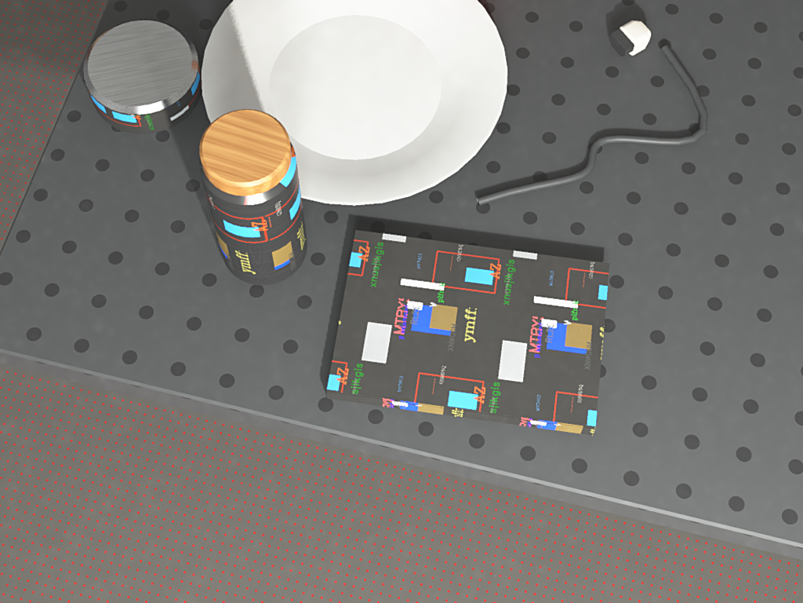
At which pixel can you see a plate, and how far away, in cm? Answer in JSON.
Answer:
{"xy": [362, 88], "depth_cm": 98.7}

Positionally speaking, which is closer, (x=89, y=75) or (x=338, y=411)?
(x=338, y=411)

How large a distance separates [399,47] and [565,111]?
138 mm

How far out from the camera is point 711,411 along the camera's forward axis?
0.883 meters

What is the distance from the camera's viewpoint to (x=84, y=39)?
1809mm

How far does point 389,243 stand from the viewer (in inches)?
36.26

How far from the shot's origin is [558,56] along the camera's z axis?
1.005 m

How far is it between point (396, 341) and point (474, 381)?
0.198 feet

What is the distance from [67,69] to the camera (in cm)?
178.7

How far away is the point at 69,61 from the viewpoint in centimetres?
179.3

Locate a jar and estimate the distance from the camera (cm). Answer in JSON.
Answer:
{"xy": [254, 195], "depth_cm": 80.7}

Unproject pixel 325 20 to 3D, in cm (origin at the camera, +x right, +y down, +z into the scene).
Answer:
(-6.0, -22.0, 101.4)

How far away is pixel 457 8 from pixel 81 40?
954 millimetres

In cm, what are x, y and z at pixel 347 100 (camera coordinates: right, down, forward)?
(-4.1, -15.2, 98.2)

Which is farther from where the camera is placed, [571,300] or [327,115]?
[327,115]

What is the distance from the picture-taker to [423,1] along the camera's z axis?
3.316 ft

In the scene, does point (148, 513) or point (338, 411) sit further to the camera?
point (148, 513)

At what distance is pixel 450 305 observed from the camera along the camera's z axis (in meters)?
0.901

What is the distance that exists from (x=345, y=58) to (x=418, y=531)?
0.695 meters
